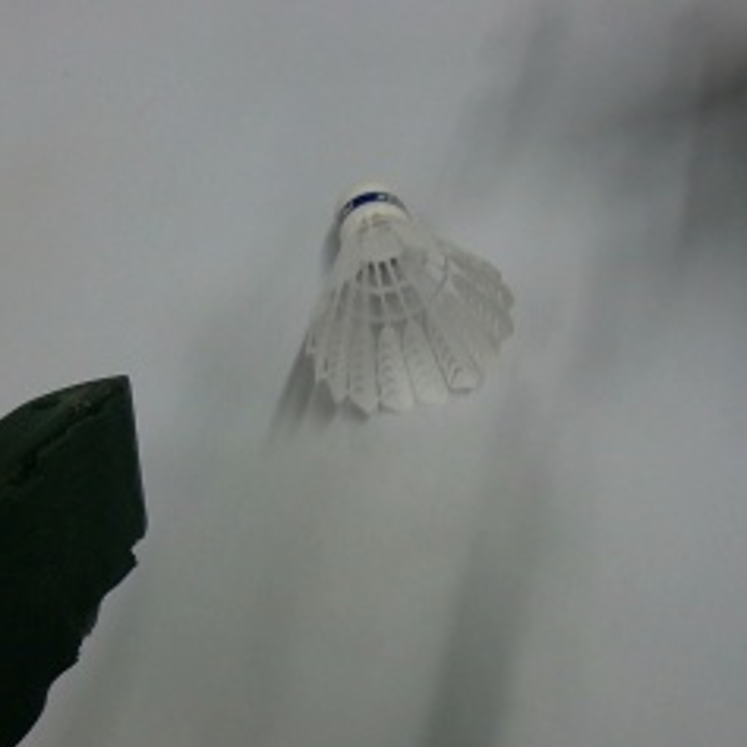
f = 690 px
**Question:** What's the white plastic shuttlecock's width? (Unit: cm)
**Answer:** Roughly 6.8 cm.

